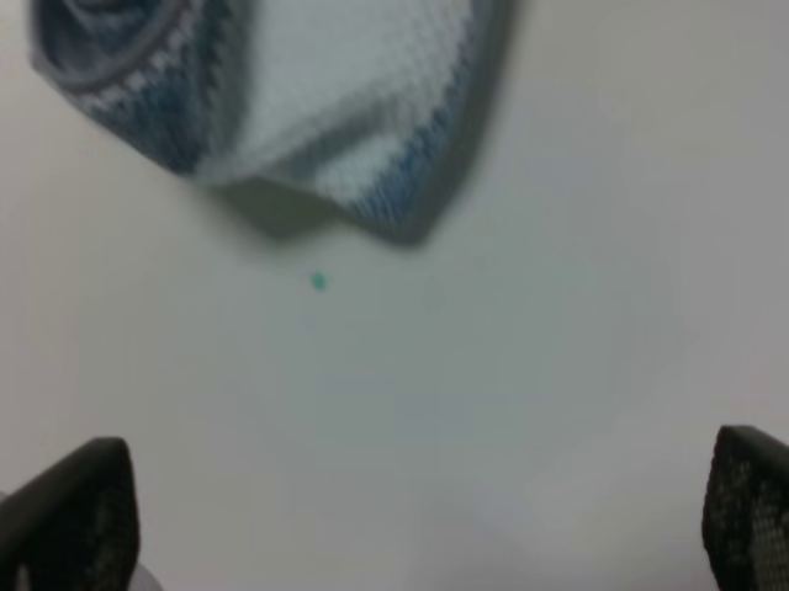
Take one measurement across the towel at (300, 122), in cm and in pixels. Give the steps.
Real size ≈ 16.8 cm
Edges: (95, 122), (483, 122)
Size in the image = 483 - 95 = 388 px
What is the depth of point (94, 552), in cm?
10.9
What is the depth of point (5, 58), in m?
0.319
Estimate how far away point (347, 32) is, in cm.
27.9
